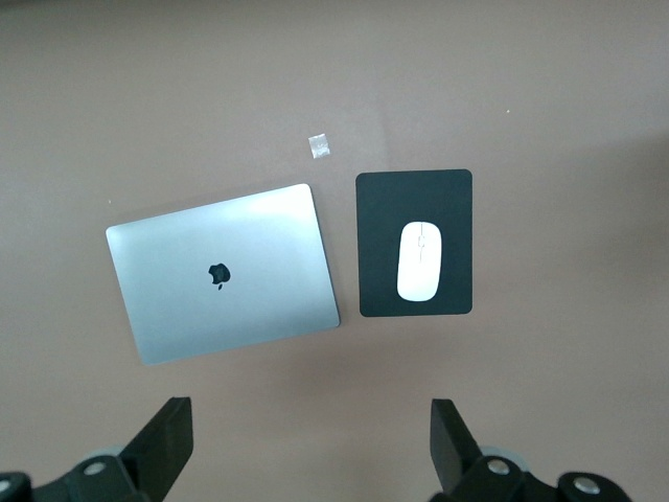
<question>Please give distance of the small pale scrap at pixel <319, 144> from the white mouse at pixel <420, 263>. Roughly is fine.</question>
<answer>22 cm.</answer>
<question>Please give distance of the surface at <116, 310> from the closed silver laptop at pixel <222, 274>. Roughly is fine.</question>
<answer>18 cm.</answer>
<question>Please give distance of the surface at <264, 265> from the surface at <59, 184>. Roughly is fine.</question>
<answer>32 cm.</answer>
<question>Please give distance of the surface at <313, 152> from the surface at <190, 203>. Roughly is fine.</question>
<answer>19 cm.</answer>
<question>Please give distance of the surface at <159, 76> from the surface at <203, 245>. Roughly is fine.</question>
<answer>24 cm.</answer>
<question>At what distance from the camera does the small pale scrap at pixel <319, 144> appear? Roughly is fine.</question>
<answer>57 cm.</answer>
